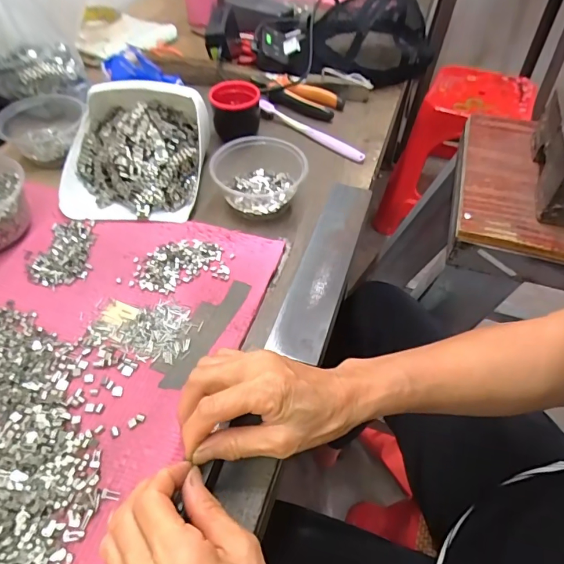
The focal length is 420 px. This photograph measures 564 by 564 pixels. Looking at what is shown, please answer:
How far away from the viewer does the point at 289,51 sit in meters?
0.70

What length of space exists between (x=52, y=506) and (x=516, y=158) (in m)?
0.69

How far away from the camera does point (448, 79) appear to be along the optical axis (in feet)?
4.00

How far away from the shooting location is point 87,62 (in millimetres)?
709

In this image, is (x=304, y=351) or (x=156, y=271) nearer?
(x=304, y=351)

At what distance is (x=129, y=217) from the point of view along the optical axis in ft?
1.54

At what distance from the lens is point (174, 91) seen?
49.8cm

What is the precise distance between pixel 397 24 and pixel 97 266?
0.63 m

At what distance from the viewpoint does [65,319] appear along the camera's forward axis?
0.39 meters

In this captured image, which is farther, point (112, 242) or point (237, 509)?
point (112, 242)

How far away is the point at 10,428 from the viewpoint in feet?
1.06

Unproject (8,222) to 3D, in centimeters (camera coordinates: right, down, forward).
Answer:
(-27.0, -5.9, 41.9)

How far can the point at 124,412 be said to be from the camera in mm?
332

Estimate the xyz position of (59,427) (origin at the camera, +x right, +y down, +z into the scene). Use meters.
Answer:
(-0.168, 0.110, 0.320)

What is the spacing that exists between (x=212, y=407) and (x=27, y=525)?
0.490 ft

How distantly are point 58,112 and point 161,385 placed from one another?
465 mm

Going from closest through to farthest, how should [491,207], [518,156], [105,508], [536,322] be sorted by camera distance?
1. [105,508]
2. [536,322]
3. [491,207]
4. [518,156]

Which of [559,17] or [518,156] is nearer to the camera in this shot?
[518,156]

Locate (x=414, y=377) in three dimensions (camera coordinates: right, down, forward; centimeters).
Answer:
(9.9, 7.1, 31.6)

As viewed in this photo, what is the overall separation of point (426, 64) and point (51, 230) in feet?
2.00

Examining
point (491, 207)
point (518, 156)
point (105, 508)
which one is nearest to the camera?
point (105, 508)

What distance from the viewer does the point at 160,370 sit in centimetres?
35.7

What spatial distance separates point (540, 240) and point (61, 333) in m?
0.54
